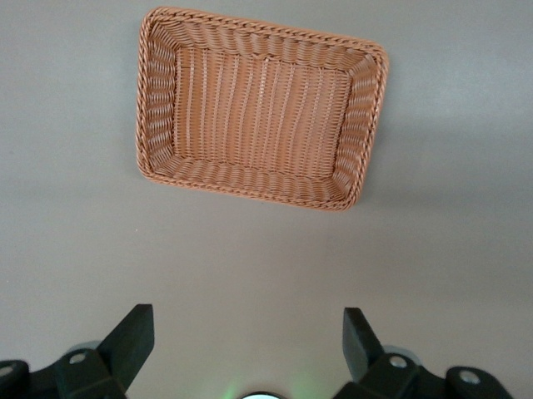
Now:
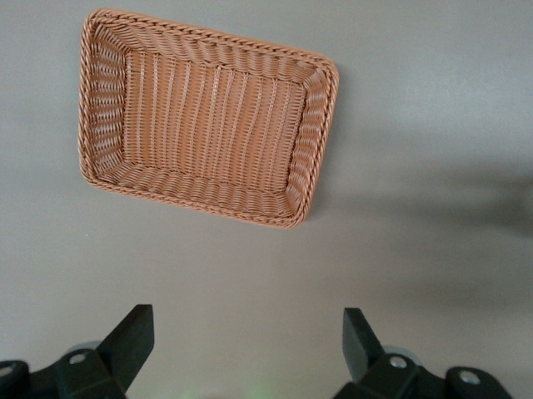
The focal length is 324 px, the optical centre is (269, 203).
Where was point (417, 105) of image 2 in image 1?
[459, 87]
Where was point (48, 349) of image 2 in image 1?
hidden
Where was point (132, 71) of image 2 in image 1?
[182, 67]
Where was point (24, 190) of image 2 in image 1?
[76, 189]
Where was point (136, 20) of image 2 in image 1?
[192, 16]
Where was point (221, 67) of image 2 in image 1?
[268, 59]
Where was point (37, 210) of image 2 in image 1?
[89, 208]
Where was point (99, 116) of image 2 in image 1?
[154, 112]
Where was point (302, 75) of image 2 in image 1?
[349, 62]
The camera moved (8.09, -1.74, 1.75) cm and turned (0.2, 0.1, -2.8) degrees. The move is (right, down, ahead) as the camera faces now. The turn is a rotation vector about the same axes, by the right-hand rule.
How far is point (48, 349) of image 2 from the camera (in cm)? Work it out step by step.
In image 1: hidden, so can't triangulate
Estimated depth ≈ 65.0 cm
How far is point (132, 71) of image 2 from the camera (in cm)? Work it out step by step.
In image 1: (182, 67)
Lens distortion: small
Corrected for the turn = (182, 67) rotated by (-0.2, -0.1, 2.8) degrees = (188, 64)
Shift in x = 188 - 132 = 56 px
Pixels from centre = 188 - 269 = -81 px
Depth = (focal length × move right - pixels from centre × move ahead) / shift = (324 × 8.09 - (-81) × 1.75) / 56 = (2621.16 - (-141.75)) / 56 = 2762.91 / 56 = 49.3 cm
